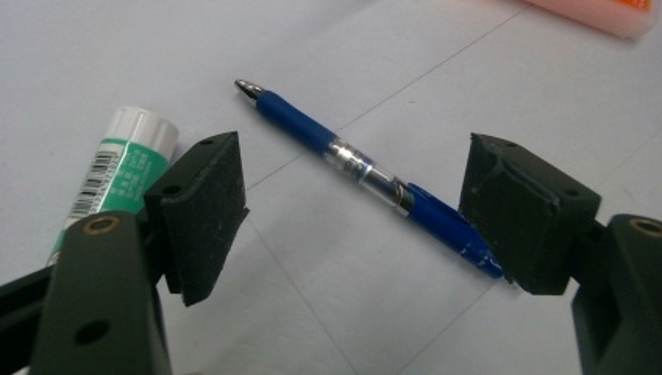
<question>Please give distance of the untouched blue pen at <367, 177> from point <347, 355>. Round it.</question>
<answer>About 3 inches.</answer>
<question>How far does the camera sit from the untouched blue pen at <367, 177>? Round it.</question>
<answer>I'd estimate 6 inches.</answer>
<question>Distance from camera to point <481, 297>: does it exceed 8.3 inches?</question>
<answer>nope</answer>
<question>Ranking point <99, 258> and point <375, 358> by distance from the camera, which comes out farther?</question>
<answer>Point <375, 358> is the farther one.</answer>
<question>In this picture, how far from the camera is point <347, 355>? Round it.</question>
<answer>Estimated at 5 inches.</answer>
